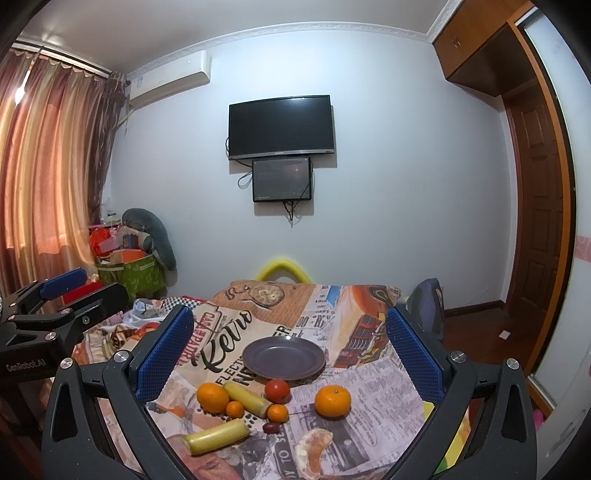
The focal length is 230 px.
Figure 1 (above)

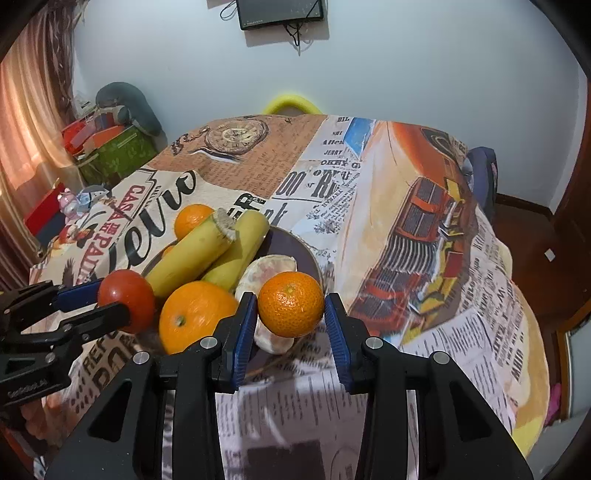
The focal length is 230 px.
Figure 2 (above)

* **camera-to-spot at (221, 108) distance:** 110.5 cm
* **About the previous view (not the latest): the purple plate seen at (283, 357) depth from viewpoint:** 50.8 cm
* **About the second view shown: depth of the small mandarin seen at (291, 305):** 10.7 cm
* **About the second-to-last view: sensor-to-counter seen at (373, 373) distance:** 42.0 cm
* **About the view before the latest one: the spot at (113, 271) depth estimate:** 130.0 cm
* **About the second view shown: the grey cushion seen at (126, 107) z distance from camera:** 96.8 cm
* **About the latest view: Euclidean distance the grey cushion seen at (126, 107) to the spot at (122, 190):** 119.9 cm
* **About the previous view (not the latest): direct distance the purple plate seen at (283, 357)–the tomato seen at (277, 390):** 15.1 cm
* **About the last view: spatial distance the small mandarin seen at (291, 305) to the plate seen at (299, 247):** 13.6 cm
